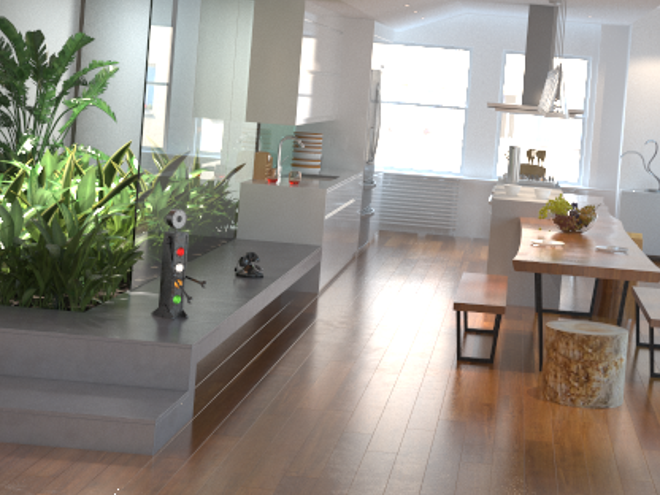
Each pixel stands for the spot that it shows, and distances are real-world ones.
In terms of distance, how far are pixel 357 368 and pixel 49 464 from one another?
2.63 m

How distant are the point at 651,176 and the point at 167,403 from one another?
966 cm

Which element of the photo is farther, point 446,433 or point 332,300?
point 332,300

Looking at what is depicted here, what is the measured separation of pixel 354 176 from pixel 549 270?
4840 millimetres

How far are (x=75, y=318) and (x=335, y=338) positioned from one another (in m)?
2.34

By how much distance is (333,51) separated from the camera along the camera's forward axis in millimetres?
12736

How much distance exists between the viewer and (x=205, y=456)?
20.6 feet

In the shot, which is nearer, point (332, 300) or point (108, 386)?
point (108, 386)

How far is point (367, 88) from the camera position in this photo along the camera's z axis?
526 inches

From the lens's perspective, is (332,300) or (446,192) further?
(446,192)

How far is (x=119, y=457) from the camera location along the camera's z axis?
6.18 metres

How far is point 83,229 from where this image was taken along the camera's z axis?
24.6 feet

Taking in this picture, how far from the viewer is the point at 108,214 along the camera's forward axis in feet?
26.4

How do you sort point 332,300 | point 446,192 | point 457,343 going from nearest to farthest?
point 457,343, point 332,300, point 446,192

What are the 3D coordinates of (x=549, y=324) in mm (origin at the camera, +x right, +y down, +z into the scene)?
(1226, 431, 7834)

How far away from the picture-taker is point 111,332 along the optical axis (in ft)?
22.9

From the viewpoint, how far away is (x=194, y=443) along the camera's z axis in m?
6.47

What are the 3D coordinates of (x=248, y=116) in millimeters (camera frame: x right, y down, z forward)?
(-630, -1020, 11021)

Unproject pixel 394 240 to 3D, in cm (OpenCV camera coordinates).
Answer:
(69, -8, 1514)

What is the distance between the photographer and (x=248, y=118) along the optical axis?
11.0 meters

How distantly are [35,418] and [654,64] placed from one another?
1027 centimetres

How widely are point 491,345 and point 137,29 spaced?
434cm

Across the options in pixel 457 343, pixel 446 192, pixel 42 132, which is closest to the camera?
pixel 457 343
